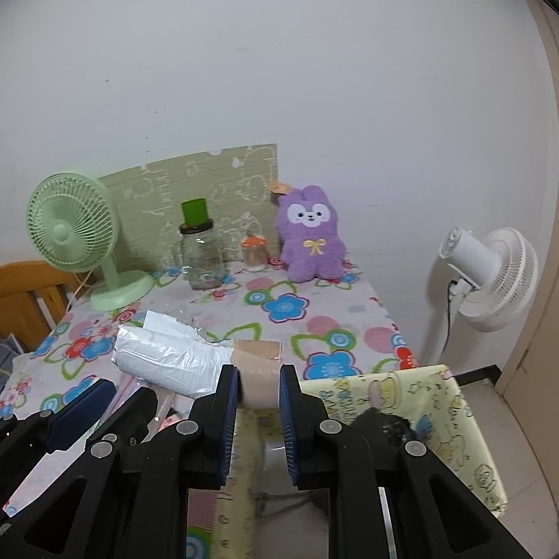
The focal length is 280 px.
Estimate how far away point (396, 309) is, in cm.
77.4
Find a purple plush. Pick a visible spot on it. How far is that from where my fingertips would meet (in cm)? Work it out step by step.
Where the fingertips would meet: pixel (258, 380), depth ≈ 12.9 cm
Purple plush: pixel (312, 252), depth ≈ 53.7 cm
Ahead = object depth - fingertip depth = 53.7 - 12.9 = 40.8 cm
Right of the fingertips ≈ 11.0 cm
Down from the fingertips ≈ -13.8 cm
Distance = sqrt(ahead^2 + right^2 + down^2) = sqrt(40.8^2 + 11.0^2 + (-13.8)^2) = 44.5 cm
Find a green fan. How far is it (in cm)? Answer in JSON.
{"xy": [73, 227], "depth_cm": 41.8}
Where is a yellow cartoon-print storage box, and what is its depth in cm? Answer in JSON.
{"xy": [423, 394], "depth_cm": 21.7}
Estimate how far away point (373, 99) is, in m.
0.475
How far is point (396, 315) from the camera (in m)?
0.788
